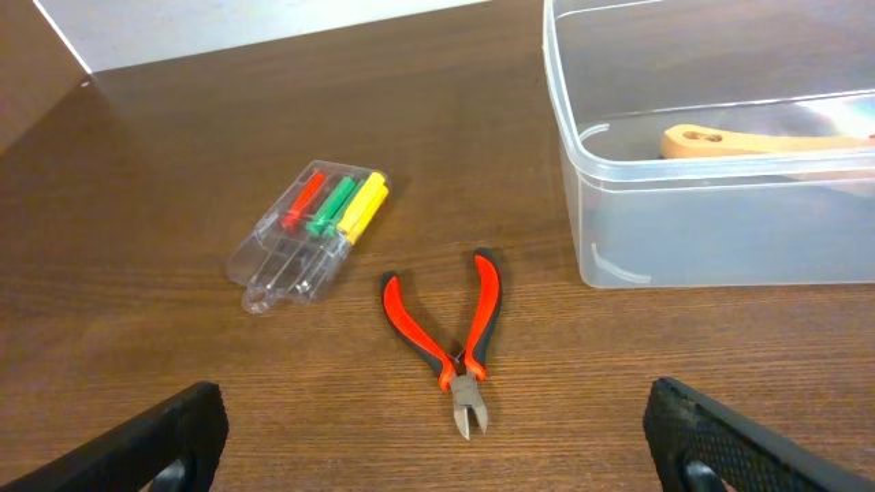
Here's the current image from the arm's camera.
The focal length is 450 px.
Moving the wooden utensil at pixel (766,141) toward the pliers at pixel (483,317): is that a move to the left or to the right in this view?
Answer:
Left
with the wooden utensil at pixel (766,141) as reference, is the pliers at pixel (483,317) up or down in the image
Answer:
Down
Would the gripper's fingertips pass the pliers at pixel (483,317) on a forward move of 300 mm? Yes or no?
Answer:
Yes
